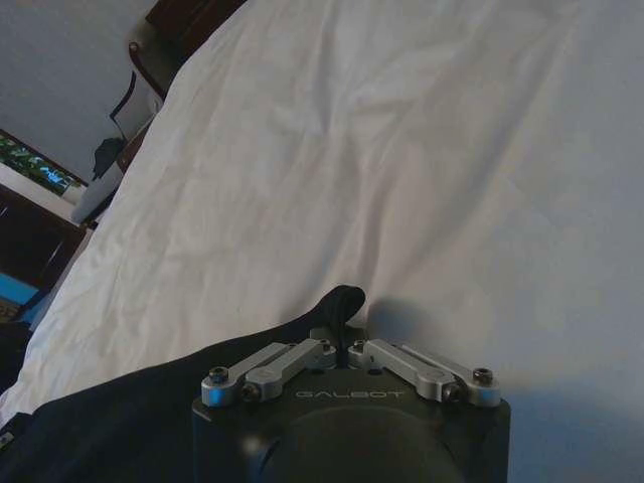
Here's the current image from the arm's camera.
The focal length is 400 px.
> How far is pixel (619,47) from where the picture was taken? Give it in m.
0.191
> Compute the norm of the vector from pixel (68,375) to pixel (22,120). Give it in m.
4.300
> Depth to pixel (22,120), please. Give it in m.
3.701
> Determine whether pixel (68,375) or pixel (590,178) is closer to the camera.
pixel (590,178)
> depth from camera for pixel (559,324)
Give it in m.
0.149
